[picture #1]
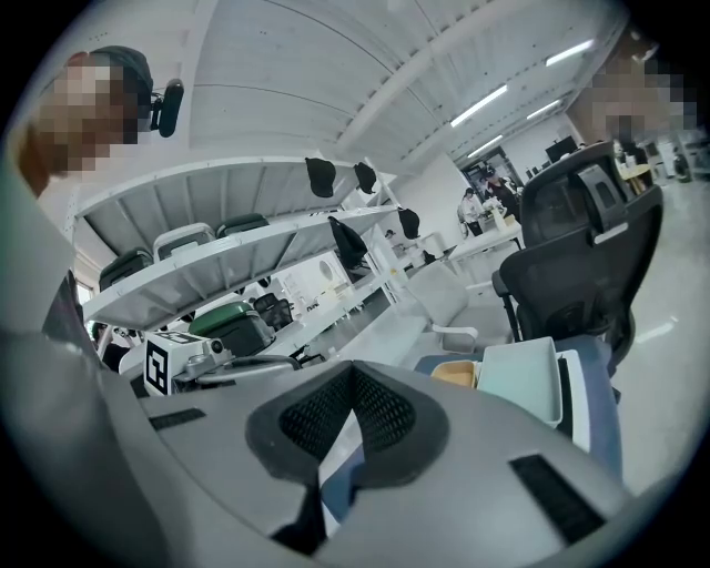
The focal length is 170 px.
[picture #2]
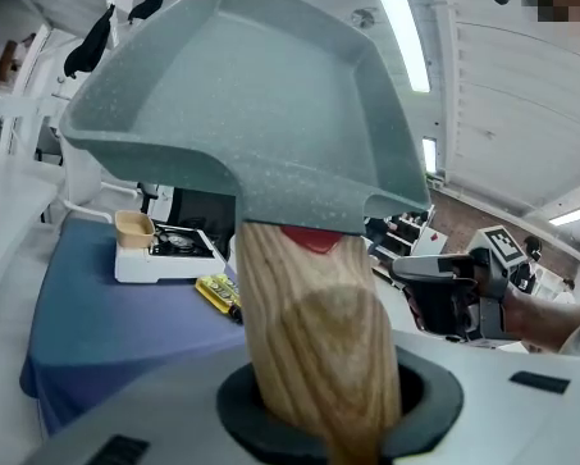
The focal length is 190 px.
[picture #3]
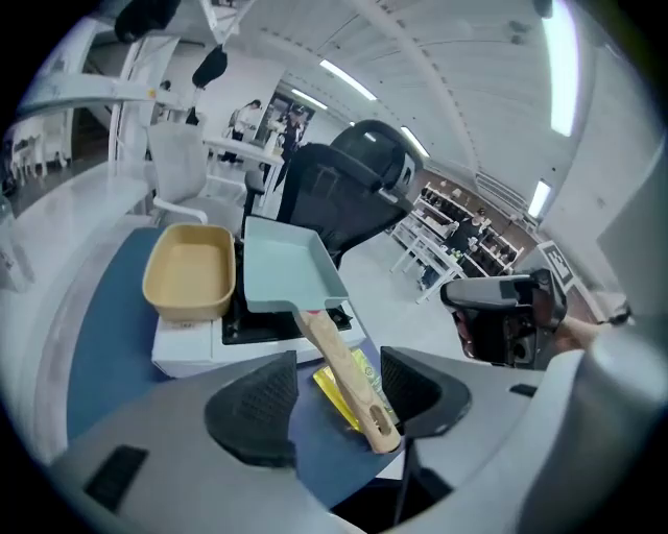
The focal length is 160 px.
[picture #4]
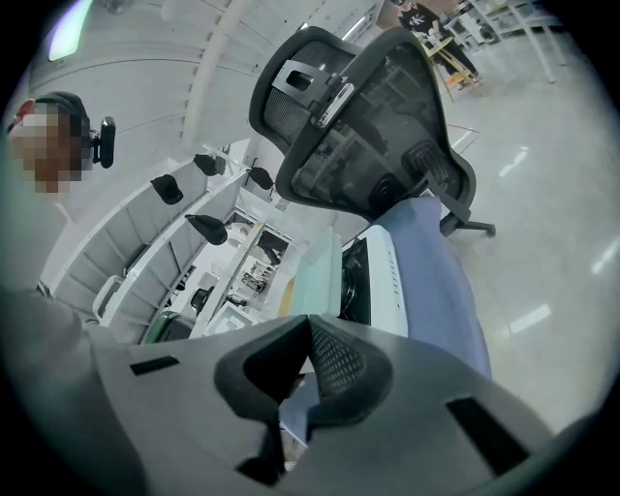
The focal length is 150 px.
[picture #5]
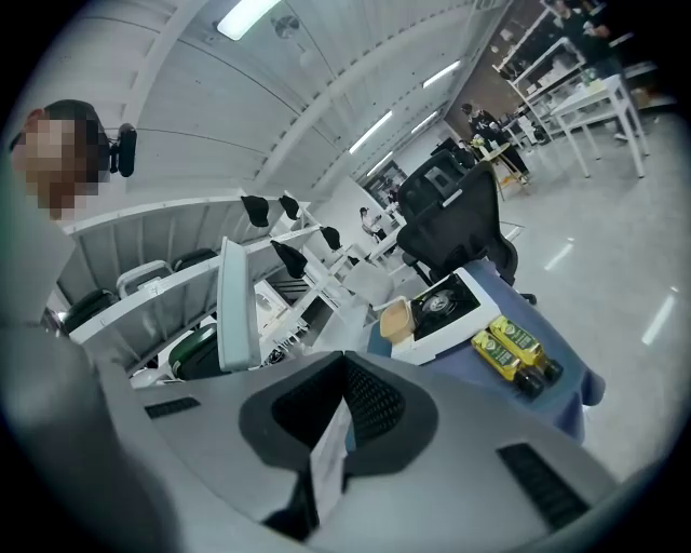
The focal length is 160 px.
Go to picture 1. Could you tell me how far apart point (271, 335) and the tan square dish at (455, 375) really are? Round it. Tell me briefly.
Somewhere around 2 feet.
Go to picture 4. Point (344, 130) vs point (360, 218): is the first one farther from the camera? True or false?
false
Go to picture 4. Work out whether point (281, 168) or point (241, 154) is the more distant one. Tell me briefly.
It's point (241, 154).
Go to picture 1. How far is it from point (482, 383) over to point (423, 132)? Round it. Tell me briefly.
About 13 feet, straight-line.
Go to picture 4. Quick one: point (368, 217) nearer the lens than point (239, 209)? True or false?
true
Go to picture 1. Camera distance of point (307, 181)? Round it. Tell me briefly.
It's roughly 4 feet from the lens.
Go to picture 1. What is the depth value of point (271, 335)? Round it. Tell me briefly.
I'd estimate 2 feet.
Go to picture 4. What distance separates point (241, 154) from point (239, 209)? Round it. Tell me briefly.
Roughly 10 feet.
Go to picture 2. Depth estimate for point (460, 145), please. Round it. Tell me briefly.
7 feet.
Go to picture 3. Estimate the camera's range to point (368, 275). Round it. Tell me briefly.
It's 7 feet away.
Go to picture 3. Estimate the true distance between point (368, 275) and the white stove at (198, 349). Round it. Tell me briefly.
Somewhere around 7 feet.
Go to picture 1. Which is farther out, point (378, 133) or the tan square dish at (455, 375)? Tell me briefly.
Point (378, 133) is the more distant one.
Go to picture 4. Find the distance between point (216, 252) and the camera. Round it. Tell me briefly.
Looks like 13 feet.
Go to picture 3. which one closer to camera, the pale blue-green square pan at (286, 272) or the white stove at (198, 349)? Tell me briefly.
Should be the white stove.
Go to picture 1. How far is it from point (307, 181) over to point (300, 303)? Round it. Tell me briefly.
I get 13 feet.
